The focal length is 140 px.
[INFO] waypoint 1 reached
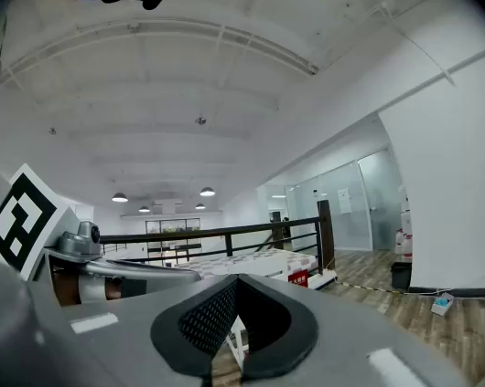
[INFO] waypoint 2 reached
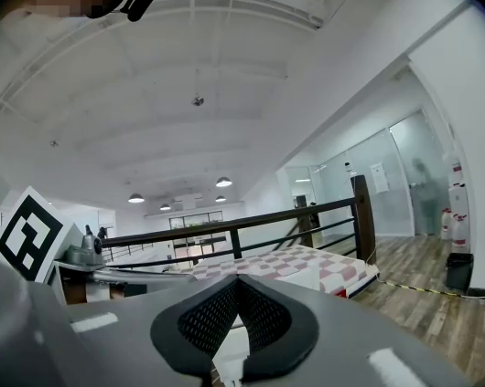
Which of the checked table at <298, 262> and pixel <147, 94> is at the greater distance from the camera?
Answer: Pixel <147, 94> lies farther out.
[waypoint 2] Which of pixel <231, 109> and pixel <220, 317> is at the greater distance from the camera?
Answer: That's pixel <231, 109>.
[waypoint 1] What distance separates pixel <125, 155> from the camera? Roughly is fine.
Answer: About 3.5 metres from the camera.
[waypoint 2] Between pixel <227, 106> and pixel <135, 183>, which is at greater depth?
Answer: I'd go with pixel <135, 183>.
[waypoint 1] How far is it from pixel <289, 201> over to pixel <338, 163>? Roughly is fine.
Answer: approx 2.2 metres
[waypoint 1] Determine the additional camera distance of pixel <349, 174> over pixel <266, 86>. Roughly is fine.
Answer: Something like 0.7 metres.
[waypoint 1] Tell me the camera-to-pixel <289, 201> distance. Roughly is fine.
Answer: Roughly 5.1 metres.
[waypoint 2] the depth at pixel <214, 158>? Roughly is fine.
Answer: Looks like 4.9 metres.
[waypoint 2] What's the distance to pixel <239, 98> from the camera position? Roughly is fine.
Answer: Around 2.8 metres.
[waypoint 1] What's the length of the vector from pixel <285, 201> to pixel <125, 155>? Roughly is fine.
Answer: roughly 5.7 metres
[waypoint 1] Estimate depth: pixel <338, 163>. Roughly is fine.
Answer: Depth: 3.5 metres.
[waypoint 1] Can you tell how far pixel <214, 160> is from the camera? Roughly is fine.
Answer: Pixel <214, 160> sits about 4.8 metres away.
